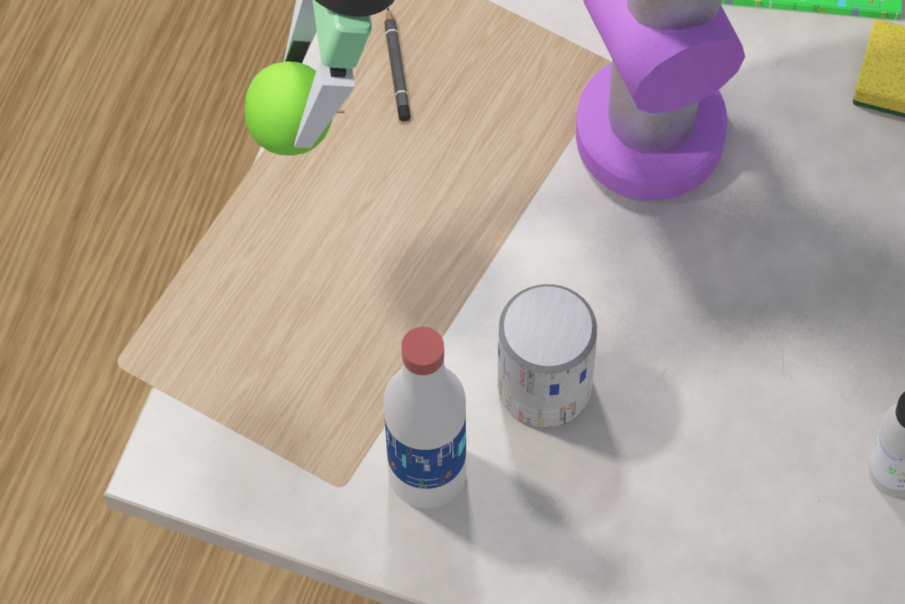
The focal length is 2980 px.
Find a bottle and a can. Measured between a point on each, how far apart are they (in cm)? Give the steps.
Bottle: at (425, 424), depth ≈ 215.0 cm
Can: at (546, 355), depth ≈ 221.9 cm
Gap across the image ≈ 10.2 cm
Depth gap = 221.9 - 215.0 = 6.9 cm
Straight-line distance = sqrt(gap across the image^2 + depth gap^2) = sqrt(10.2^2 + 6.9^2) = 12.3 cm
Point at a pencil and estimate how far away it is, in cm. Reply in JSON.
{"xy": [396, 67], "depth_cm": 244.3}
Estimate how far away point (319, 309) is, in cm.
235.8
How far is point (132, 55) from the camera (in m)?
3.48
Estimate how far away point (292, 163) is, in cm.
241.5
